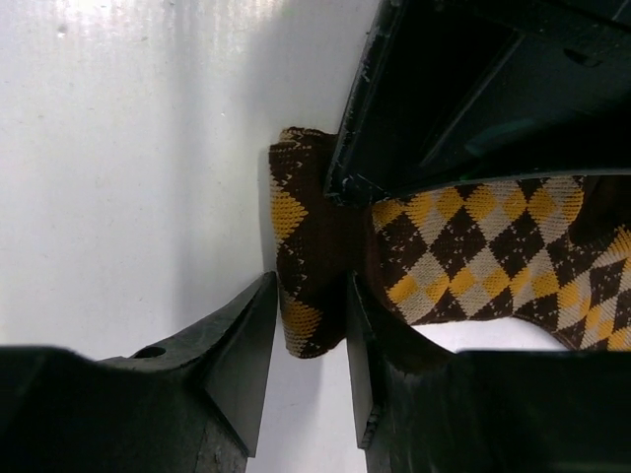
Query: Find the depth of pixel (384, 46). Measure in centimetres.
Result: I'd say 7.2 cm.
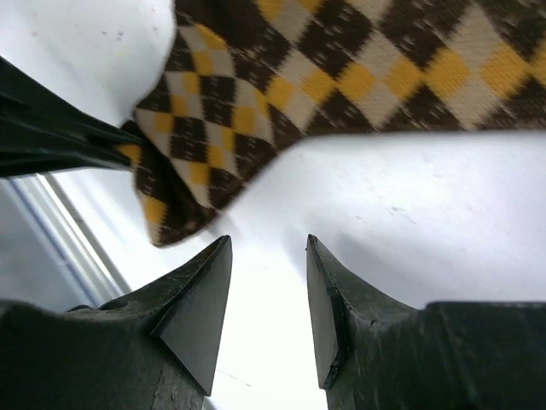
Query: Find the depth of pixel (386, 39). Measure in centimetres.
Result: I'd say 12.0 cm.
